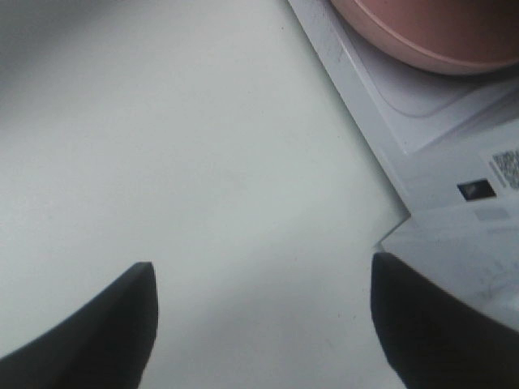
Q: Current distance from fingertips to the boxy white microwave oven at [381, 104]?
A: 18.4 centimeters
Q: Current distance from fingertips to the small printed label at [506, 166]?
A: 12.2 centimeters
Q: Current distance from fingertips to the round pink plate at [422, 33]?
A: 22.5 centimeters
